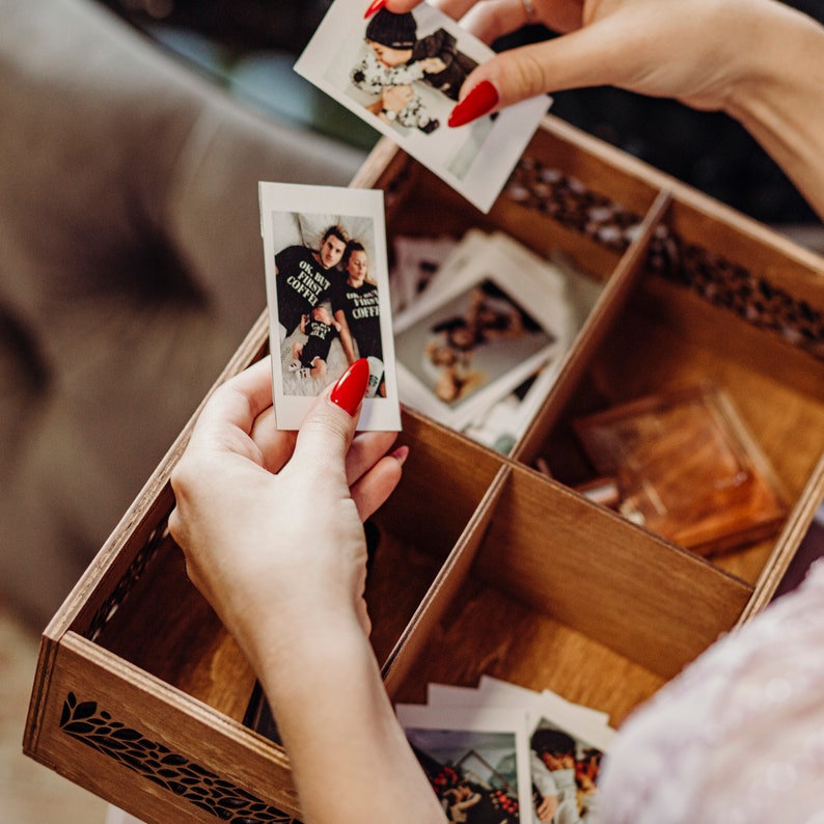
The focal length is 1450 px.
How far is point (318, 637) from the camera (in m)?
0.40
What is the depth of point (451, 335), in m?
0.61
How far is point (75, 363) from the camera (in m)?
0.66
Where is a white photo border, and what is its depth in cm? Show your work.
Position in the image: (379, 273)
Edges: (314, 186), (358, 429)
Size in the image = sqrt((358 - 314)^2 + (429 - 186)^2) = 247 px
Physical size: about 8.5 cm
Depth = focal length * physical size / size in the image = 1450 * 8.5 / 247 = 49.9 cm
